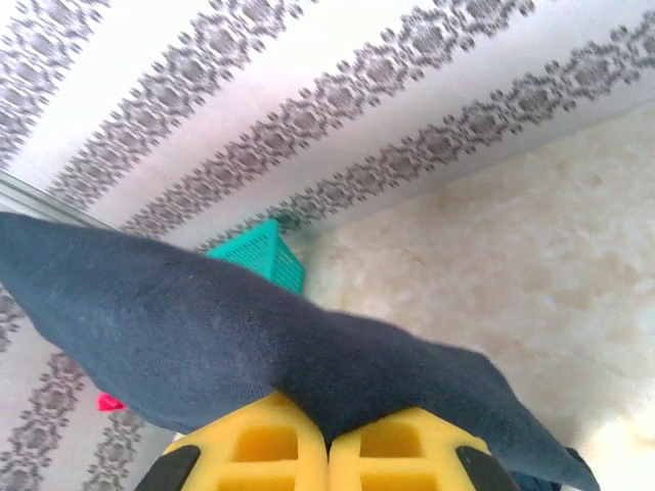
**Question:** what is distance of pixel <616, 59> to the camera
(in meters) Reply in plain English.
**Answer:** The depth of pixel <616, 59> is 0.406 m.

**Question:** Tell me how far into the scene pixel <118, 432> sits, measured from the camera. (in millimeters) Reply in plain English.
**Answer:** Pixel <118, 432> appears at a camera distance of 732 mm.

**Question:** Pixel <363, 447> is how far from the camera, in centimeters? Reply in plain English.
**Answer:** Along the camera's viewing axis, pixel <363, 447> is 6.9 cm out.

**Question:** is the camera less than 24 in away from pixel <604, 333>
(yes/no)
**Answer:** yes

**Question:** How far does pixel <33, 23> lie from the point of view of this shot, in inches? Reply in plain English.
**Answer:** Pixel <33, 23> appears at a camera distance of 17.8 in.

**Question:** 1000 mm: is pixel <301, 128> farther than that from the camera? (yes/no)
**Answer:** no

